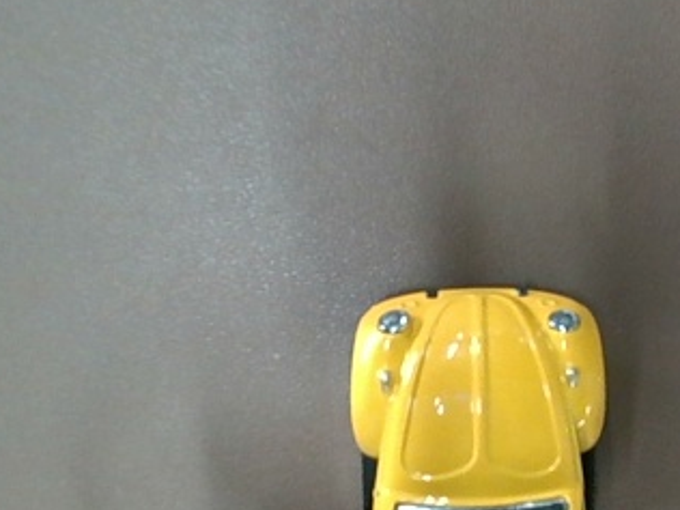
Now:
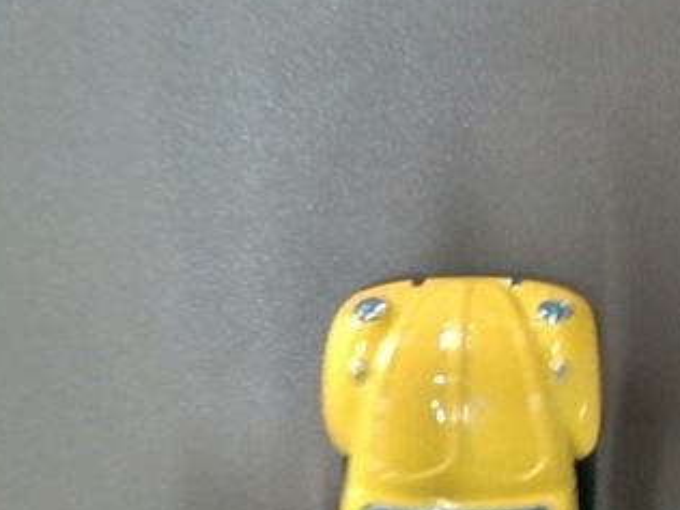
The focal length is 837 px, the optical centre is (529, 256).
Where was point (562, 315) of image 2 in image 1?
moved
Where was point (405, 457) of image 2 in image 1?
moved
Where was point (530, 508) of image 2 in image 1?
moved
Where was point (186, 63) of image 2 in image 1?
out of view
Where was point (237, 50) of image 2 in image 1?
out of view
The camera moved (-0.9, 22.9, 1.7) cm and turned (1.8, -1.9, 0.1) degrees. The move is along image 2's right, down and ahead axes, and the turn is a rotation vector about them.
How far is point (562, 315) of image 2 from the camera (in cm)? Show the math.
Match in image 1: it moved, so can't triangulate
Depth: about 13.9 cm
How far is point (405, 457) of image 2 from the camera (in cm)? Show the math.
Match in image 1: it moved, so can't triangulate
Depth: about 12.8 cm
